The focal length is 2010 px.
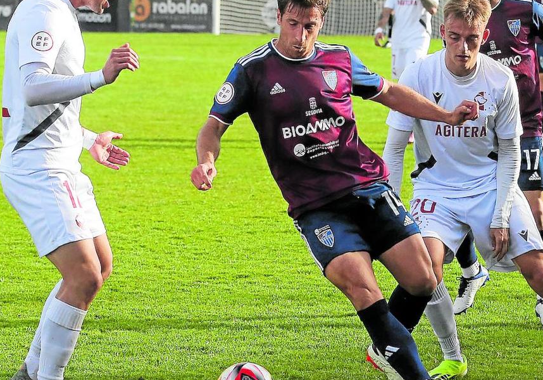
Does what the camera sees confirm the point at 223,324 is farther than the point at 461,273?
No

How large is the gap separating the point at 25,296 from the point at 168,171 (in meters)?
10.0

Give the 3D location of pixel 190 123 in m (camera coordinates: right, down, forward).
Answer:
(-1.24, -1.02, 31.01)

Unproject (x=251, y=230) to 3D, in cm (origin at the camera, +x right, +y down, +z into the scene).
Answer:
(-17, 35, 1744)

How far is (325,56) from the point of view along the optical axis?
365 inches

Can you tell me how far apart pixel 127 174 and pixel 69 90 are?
48.4 feet

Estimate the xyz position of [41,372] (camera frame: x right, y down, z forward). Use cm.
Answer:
(-99, 79, 871)

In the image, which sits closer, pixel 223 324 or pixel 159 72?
pixel 223 324

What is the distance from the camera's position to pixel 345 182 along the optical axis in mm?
9194

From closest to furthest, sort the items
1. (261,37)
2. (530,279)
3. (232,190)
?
(530,279), (232,190), (261,37)

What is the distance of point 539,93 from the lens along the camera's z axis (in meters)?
12.5

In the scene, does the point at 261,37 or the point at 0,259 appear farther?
the point at 261,37

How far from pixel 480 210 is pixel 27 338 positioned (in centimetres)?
284

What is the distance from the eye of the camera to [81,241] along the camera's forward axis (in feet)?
27.9

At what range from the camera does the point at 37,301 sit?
12.9 metres

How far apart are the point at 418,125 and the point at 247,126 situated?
839 inches

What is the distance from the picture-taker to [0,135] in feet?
91.9

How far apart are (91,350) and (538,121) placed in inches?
127

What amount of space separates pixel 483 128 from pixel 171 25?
62.7 m

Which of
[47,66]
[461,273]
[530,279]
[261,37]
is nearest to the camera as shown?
[47,66]

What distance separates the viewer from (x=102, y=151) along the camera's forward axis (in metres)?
9.74

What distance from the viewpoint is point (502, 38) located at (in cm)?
1215

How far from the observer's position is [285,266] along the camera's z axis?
14896mm
